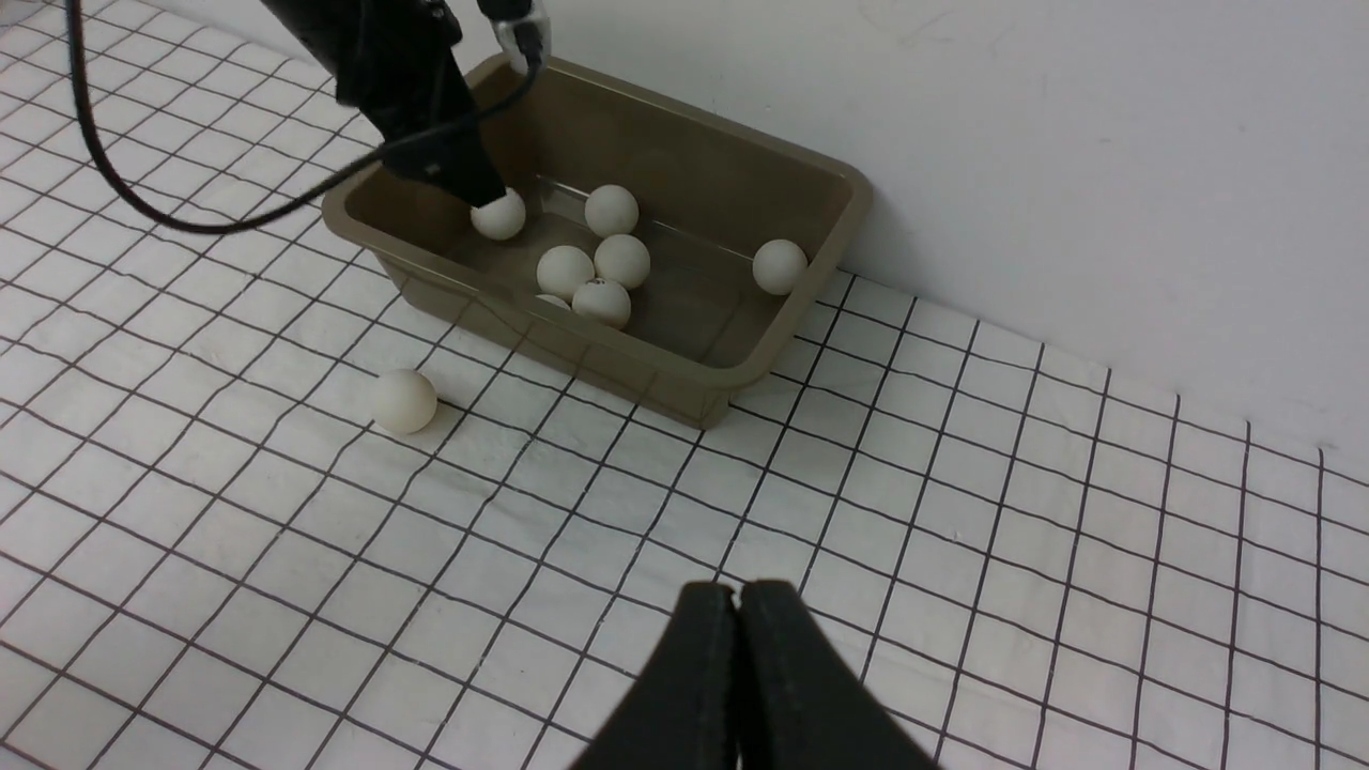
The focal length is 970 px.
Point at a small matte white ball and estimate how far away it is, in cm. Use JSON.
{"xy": [401, 388], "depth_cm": 59.2}
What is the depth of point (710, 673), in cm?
9.2
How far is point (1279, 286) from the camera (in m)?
0.591
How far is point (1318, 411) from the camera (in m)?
0.640
